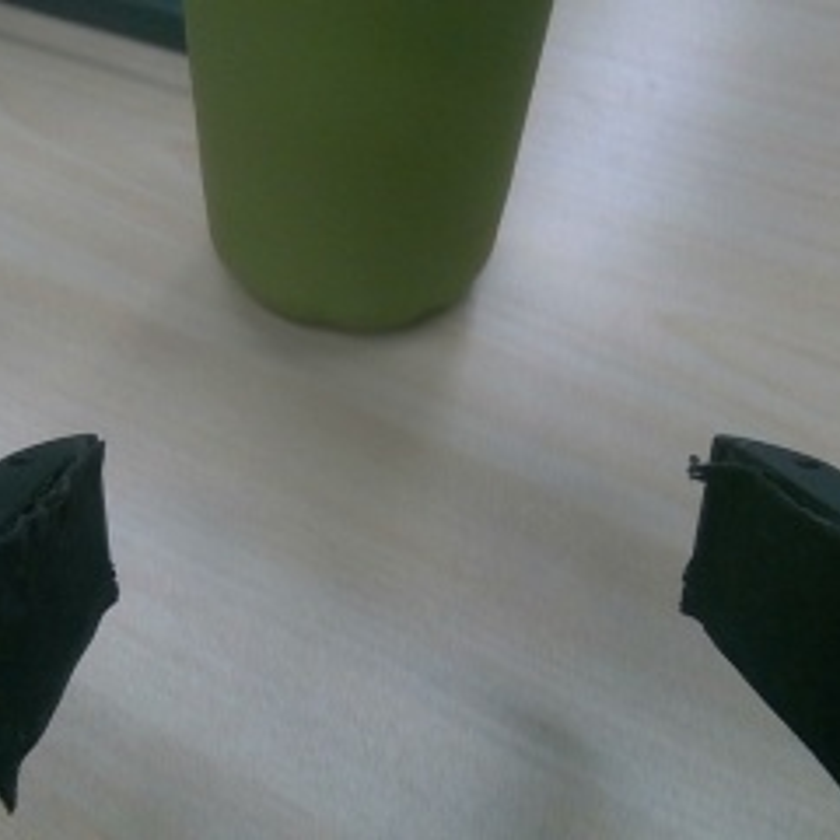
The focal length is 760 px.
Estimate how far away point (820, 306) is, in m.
0.192
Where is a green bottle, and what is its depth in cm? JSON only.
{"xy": [362, 96], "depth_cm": 13.6}
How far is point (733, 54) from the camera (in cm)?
27.8
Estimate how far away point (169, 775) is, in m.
0.119
